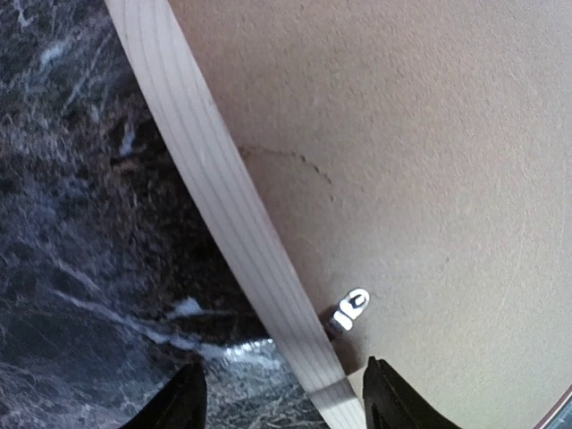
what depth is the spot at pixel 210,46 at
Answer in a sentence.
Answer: The spot at pixel 210,46 sits about 0.072 metres away.
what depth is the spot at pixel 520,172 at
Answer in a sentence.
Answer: The spot at pixel 520,172 sits about 0.097 metres away.
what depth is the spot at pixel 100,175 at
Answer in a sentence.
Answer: The spot at pixel 100,175 sits about 0.079 metres away.
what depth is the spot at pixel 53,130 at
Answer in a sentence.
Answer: The spot at pixel 53,130 sits about 0.073 metres away.
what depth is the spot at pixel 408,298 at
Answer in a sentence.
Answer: The spot at pixel 408,298 sits about 0.097 metres away.
